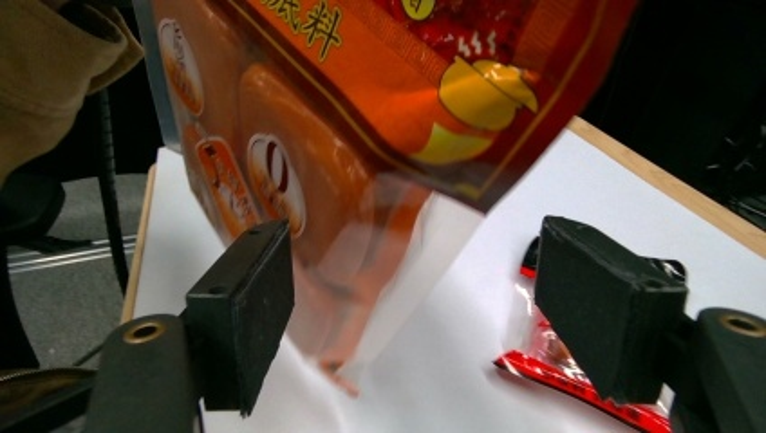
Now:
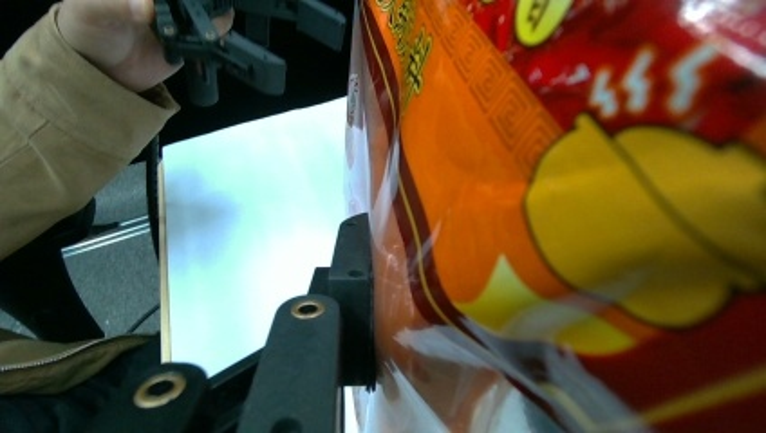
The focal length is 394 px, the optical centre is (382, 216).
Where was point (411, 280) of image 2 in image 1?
moved
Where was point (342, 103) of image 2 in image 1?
hidden
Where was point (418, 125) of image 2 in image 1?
moved
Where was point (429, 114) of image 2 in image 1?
moved
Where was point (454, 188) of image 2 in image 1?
moved
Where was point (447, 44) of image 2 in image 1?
moved
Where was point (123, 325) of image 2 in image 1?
[70, 357]
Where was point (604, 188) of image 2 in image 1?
moved
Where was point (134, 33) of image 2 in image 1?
out of view
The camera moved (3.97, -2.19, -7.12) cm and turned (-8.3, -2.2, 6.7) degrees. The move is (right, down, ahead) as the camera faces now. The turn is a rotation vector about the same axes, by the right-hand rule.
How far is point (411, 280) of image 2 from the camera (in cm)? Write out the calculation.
Same point in image 1: it moved, so can't triangulate
Depth ≈ 6.9 cm
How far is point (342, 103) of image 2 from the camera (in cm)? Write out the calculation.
Same point in image 1: hidden, so can't triangulate
Depth ≈ 55.0 cm
